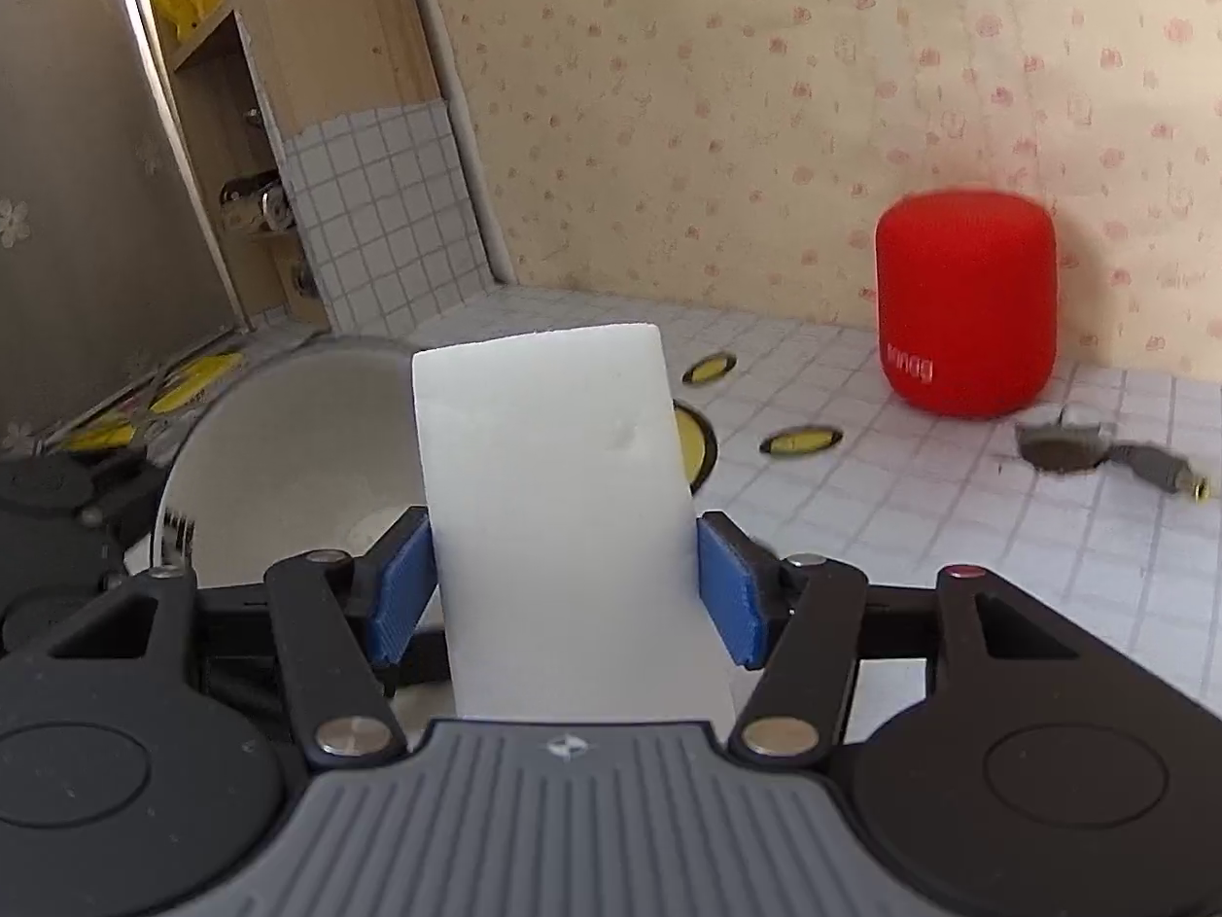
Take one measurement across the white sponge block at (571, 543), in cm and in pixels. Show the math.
Actual span ≈ 4.6 cm
Opposite edges: (437, 563), (697, 525)
Apparent span = √((697 - 437)² + (563 - 525)²) = 263 px
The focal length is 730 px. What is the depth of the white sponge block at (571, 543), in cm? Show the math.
Depth = focal length · actual span / apparent span = 730 · 4.6 / 263 = 12.8 cm
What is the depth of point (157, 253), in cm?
56.1
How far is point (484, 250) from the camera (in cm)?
54.4
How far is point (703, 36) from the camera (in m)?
0.336
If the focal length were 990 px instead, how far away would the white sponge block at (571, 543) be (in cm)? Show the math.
Depth = focal length · actual span / apparent span = 990 · 4.6 / 263 = 17.3 cm
